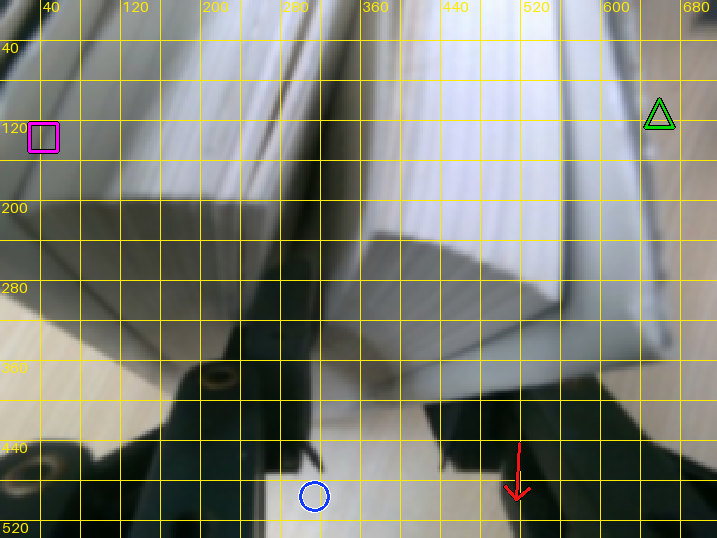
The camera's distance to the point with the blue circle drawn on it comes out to twenty-two centimetres.
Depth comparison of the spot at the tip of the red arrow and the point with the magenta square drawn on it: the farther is the spot at the tip of the red arrow.
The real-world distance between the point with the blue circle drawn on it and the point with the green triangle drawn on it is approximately twenty-four centimetres.
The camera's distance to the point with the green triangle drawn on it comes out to twenty-four centimetres.
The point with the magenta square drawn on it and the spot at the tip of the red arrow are nine centimetres apart.
